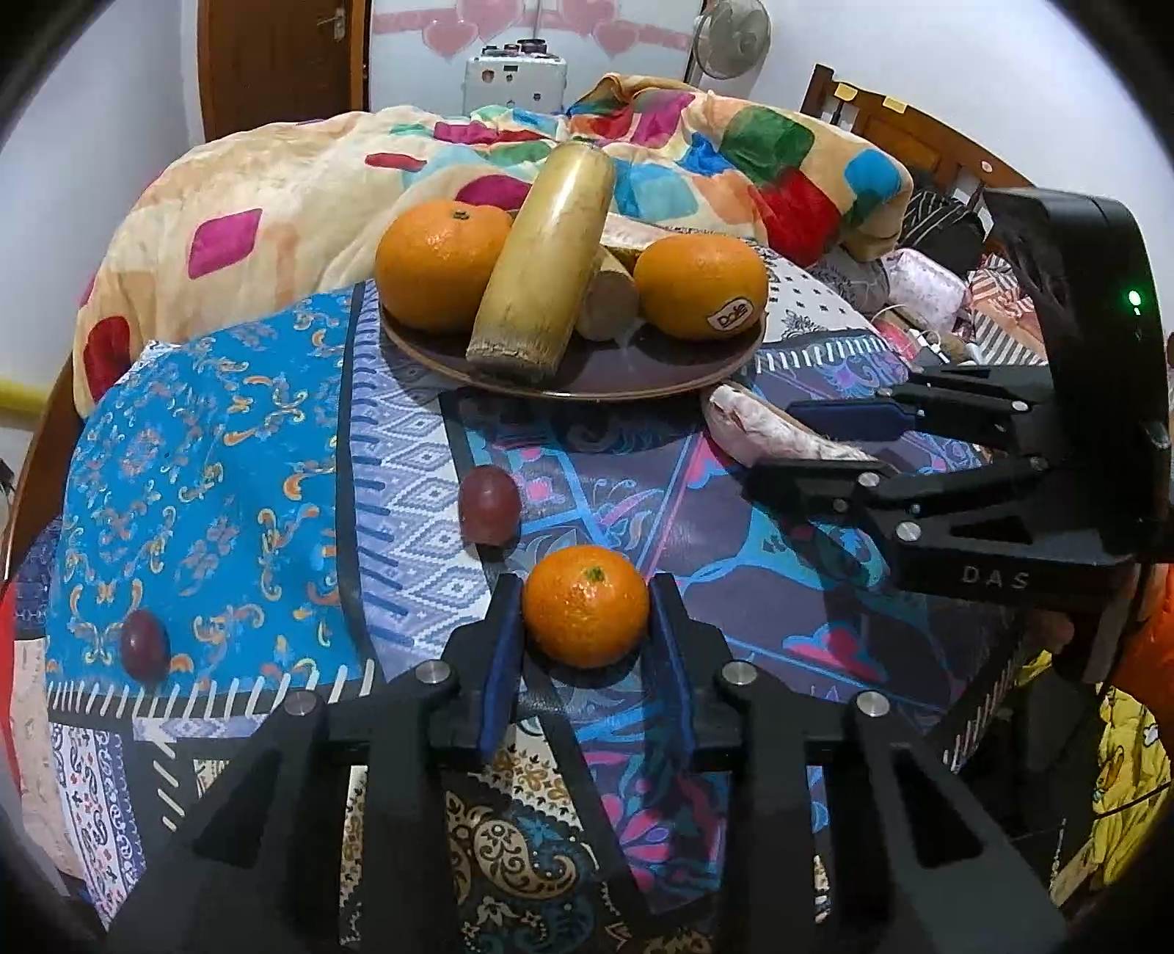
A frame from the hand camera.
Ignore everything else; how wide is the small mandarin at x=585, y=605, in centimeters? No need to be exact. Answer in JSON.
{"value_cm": 3}
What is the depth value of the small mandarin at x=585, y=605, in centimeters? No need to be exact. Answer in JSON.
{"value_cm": 10}
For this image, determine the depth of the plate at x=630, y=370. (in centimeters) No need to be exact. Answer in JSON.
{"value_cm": 19}
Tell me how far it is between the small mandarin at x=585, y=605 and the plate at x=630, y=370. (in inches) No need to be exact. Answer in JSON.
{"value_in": 4}
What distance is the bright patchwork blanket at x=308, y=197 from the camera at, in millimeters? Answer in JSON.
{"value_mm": 343}
